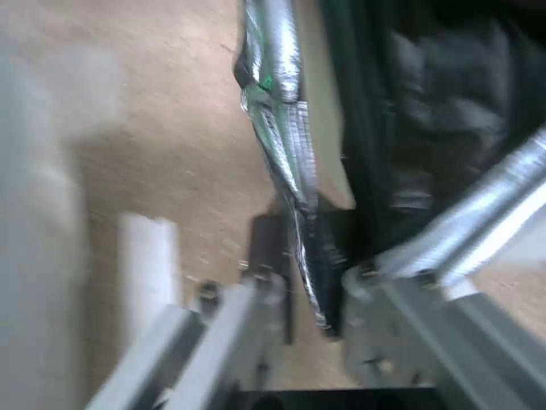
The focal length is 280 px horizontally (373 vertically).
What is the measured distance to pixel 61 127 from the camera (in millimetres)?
386

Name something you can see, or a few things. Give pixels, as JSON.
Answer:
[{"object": "trash bin", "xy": [369, 136]}]

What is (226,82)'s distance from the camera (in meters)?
0.472
